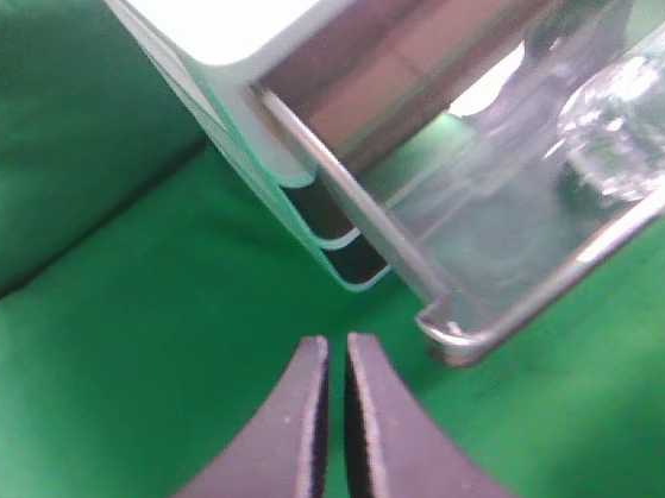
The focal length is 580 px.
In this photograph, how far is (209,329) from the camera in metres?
0.518

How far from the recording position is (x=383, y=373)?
10.0 cm

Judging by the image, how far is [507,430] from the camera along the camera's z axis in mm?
431

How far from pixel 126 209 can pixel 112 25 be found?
18.6cm

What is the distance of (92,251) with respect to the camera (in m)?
0.580

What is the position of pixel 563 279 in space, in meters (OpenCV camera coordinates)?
(0.093, 0.012, 0.237)

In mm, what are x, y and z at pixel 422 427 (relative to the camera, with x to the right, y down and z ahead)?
(13, 25, 85)

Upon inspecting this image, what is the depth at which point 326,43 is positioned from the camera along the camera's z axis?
0.298 metres

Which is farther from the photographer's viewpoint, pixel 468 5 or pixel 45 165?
pixel 45 165

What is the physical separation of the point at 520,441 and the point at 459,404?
4.8cm

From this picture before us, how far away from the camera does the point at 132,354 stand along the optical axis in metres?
0.526

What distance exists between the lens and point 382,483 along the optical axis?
0.232 ft

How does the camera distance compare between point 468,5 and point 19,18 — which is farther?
point 19,18

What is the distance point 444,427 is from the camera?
44.2cm

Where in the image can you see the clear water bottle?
(625,118)

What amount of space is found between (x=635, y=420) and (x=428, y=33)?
0.297m

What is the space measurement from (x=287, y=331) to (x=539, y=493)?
0.732ft

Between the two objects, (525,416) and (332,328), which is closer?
(525,416)
